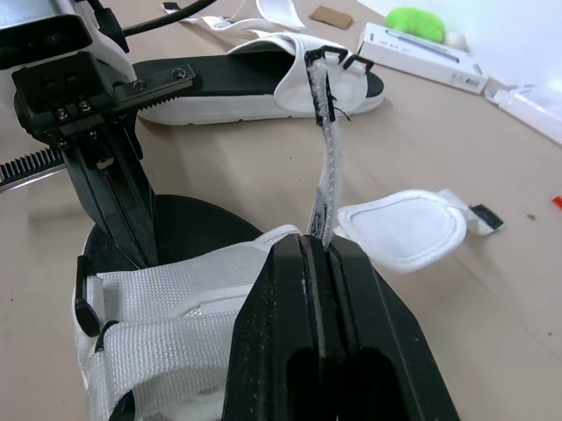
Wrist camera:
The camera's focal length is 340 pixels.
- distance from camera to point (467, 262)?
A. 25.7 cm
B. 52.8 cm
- A
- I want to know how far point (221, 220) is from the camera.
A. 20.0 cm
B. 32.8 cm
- A
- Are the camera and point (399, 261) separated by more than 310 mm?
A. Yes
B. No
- B
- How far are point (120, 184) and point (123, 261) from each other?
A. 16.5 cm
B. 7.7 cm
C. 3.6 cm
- C
